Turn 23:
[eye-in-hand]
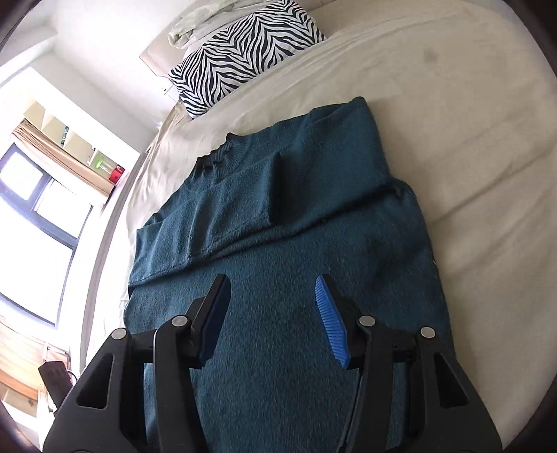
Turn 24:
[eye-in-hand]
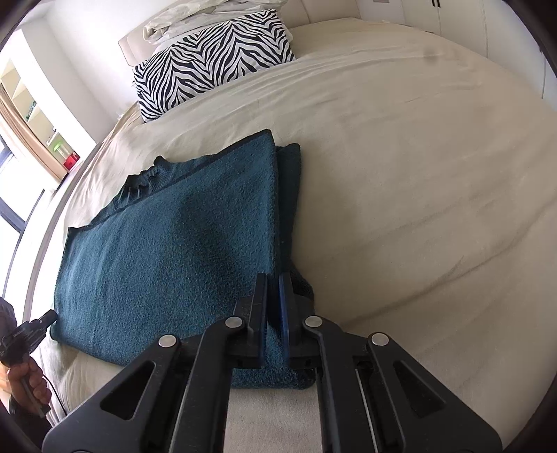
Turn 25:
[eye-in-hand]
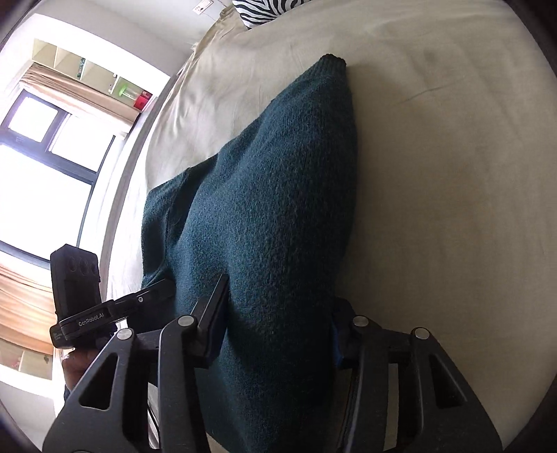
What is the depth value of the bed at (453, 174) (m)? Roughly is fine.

0.09

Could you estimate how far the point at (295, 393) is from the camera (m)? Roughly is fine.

0.08

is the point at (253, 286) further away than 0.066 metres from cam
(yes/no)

Yes

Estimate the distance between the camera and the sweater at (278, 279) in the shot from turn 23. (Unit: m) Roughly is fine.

0.20

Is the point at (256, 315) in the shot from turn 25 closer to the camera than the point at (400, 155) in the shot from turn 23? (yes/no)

Yes

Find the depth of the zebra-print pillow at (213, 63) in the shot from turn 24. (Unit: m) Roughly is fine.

0.54

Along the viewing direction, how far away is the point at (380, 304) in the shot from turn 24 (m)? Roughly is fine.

0.13

